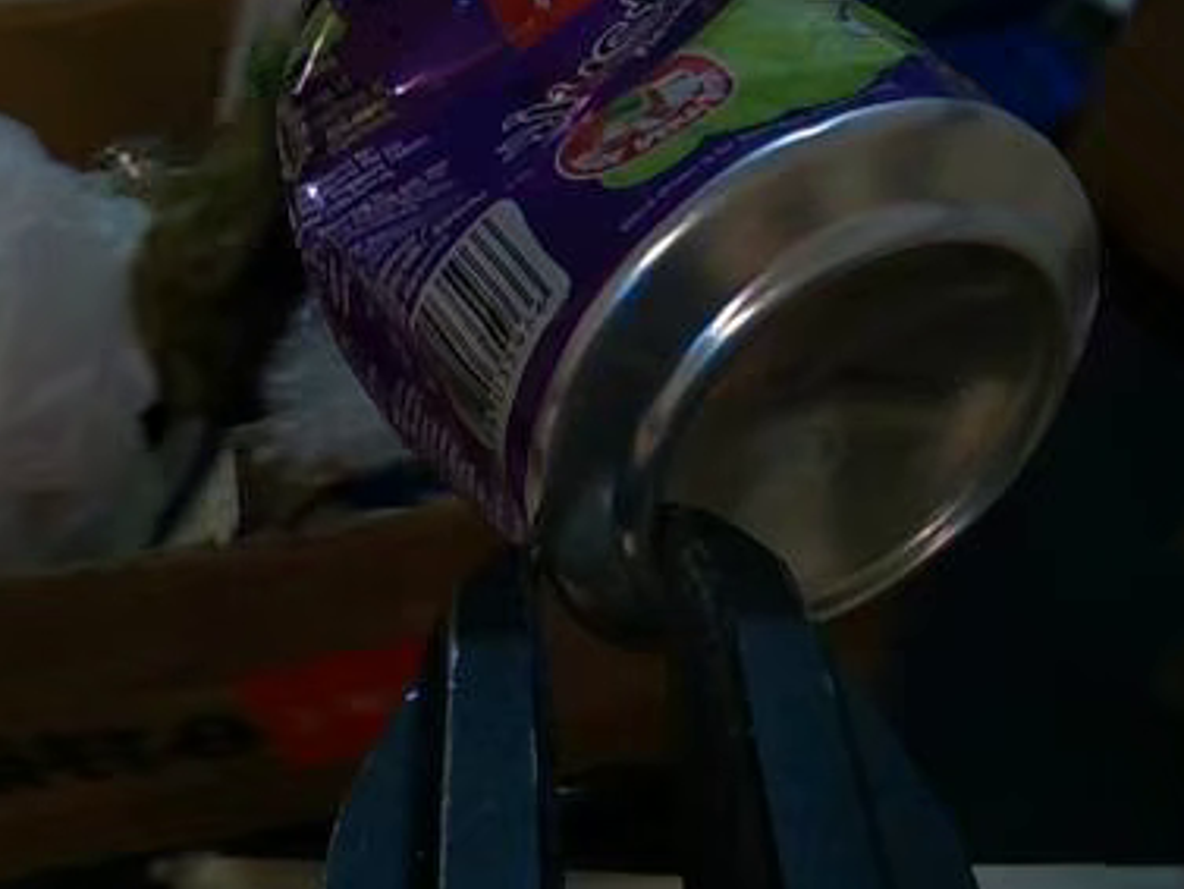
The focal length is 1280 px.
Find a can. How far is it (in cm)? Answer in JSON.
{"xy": [661, 227], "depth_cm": 10.3}
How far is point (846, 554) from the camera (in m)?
0.13
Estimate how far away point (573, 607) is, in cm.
11.4
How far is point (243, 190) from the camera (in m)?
0.39
